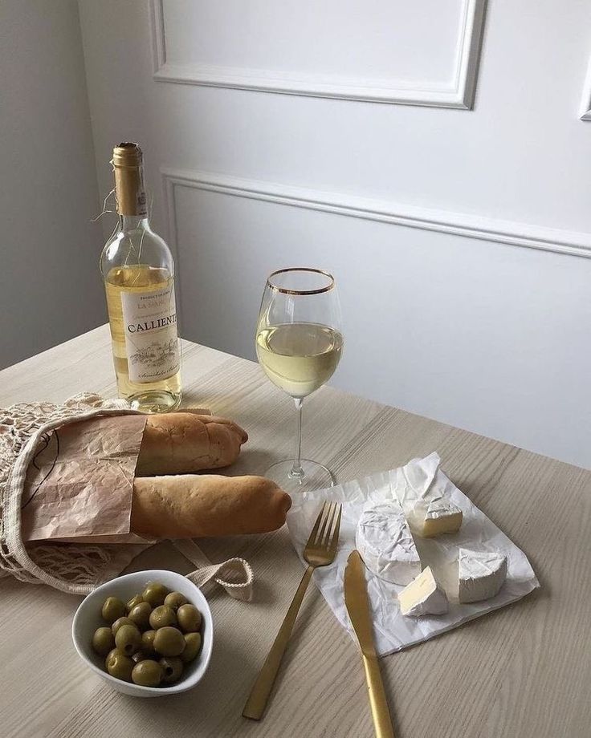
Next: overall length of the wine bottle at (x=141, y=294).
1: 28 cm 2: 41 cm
1: 28 cm

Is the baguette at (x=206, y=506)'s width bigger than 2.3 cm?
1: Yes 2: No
1: Yes

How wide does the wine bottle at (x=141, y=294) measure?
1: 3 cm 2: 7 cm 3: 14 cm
2: 7 cm

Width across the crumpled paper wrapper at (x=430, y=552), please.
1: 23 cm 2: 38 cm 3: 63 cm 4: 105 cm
1: 23 cm

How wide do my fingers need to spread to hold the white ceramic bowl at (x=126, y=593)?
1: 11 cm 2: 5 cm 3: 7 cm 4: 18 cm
1: 11 cm

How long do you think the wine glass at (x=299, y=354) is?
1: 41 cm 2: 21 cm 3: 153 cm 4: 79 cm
2: 21 cm

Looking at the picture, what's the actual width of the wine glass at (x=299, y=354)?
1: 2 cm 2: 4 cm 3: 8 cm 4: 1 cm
3: 8 cm

